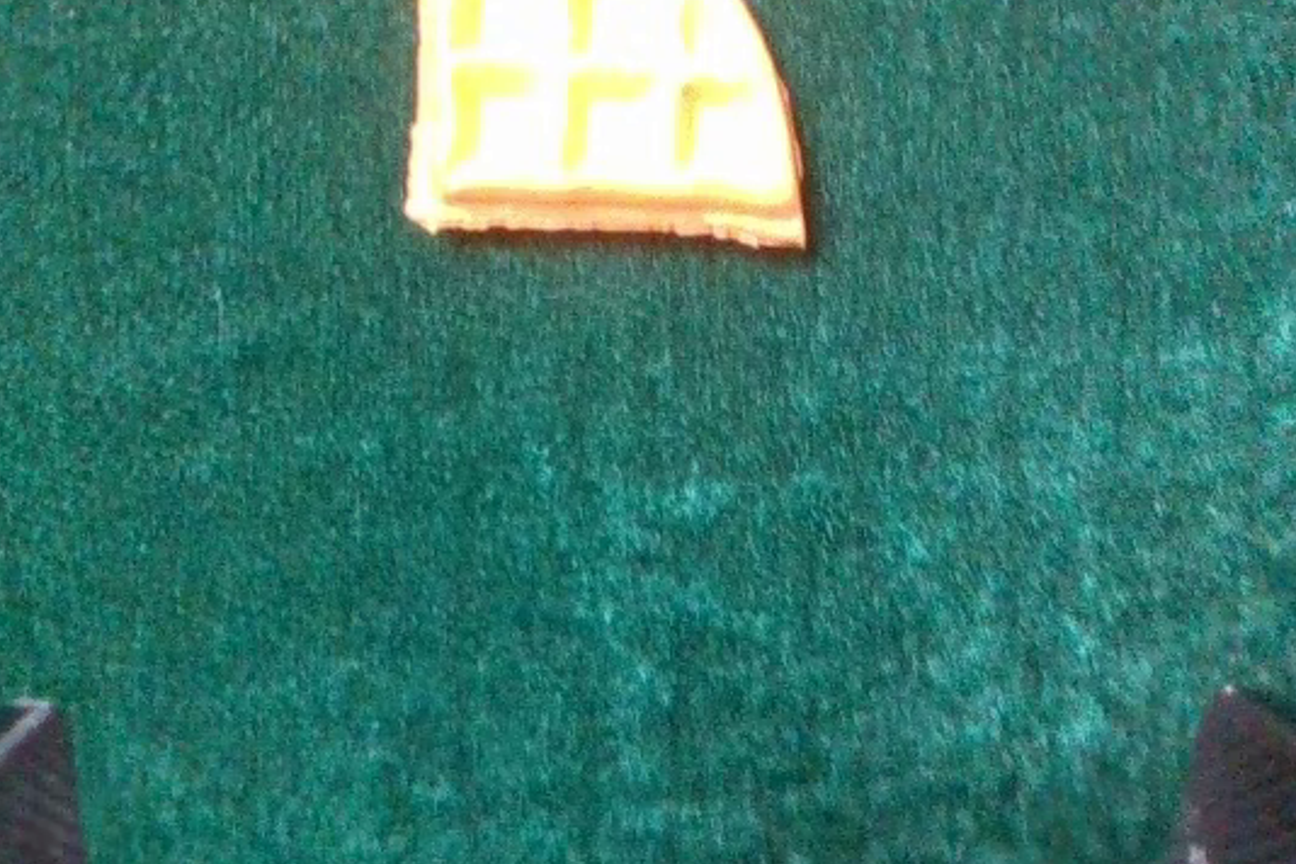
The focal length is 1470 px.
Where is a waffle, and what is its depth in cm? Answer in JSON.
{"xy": [598, 78], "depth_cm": 30.5}
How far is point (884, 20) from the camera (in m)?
0.338
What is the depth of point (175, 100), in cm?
33.6
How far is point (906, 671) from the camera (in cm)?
34.2
